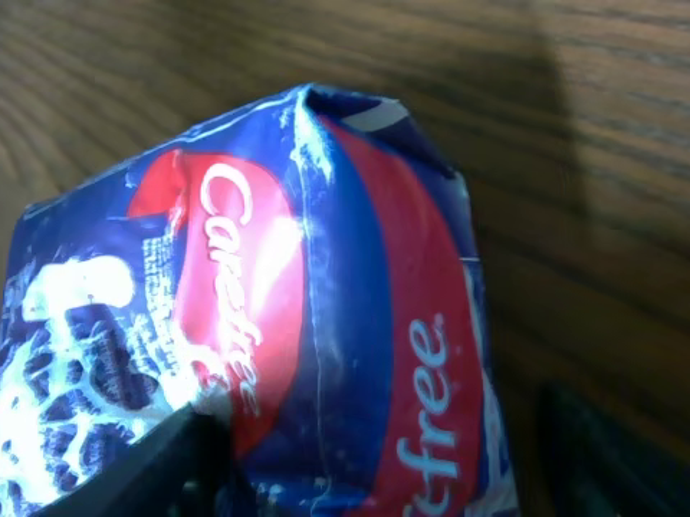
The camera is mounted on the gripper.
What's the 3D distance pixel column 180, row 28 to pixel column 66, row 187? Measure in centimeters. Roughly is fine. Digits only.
10
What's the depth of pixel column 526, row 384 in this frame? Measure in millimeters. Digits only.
98
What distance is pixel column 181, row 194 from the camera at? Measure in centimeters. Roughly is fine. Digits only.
8
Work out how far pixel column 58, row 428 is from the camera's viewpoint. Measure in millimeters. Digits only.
96
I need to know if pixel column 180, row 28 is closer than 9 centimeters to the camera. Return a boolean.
false
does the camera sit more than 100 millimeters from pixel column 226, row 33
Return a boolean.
true
